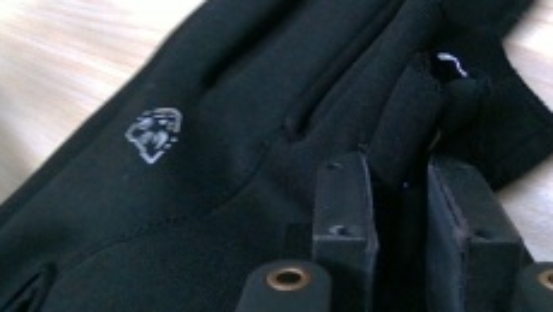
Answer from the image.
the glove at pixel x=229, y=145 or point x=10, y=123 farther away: point x=10, y=123
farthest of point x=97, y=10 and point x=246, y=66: point x=97, y=10
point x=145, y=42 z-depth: 8 in
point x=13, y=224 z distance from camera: 5 in
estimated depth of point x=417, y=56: 4 in
